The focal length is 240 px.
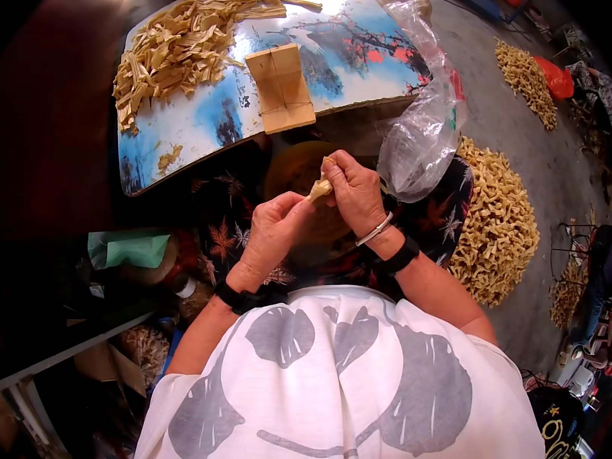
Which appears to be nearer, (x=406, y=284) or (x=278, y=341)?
(x=278, y=341)

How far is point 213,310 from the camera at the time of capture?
0.279 metres

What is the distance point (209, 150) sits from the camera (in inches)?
12.79

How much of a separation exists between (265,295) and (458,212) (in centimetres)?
36.1

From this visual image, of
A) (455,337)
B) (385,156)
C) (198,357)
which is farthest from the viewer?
(385,156)

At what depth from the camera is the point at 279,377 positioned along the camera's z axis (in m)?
0.167

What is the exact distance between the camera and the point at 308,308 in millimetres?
263

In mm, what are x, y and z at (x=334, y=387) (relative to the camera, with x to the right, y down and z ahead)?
(23, 124, 155)

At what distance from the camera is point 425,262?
0.932 feet

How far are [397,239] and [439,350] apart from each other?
15.2 cm

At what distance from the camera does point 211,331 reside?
26.8 cm

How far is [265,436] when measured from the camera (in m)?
0.113

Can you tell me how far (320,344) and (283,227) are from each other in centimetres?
15.5

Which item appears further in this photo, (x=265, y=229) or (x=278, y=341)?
(x=265, y=229)

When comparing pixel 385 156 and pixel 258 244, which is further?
pixel 385 156

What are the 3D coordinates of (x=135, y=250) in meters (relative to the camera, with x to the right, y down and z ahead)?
(-0.501, 0.050, 0.561)

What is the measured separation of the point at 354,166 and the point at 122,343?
0.754m

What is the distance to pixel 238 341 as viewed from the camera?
220 mm

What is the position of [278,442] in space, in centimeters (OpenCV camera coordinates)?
(-1.7, 14.0, 10.8)

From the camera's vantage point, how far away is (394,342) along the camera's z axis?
0.198m

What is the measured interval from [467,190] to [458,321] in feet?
0.802

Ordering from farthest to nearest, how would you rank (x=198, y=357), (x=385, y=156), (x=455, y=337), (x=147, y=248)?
(x=147, y=248), (x=385, y=156), (x=198, y=357), (x=455, y=337)

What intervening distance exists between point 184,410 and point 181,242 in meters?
0.695
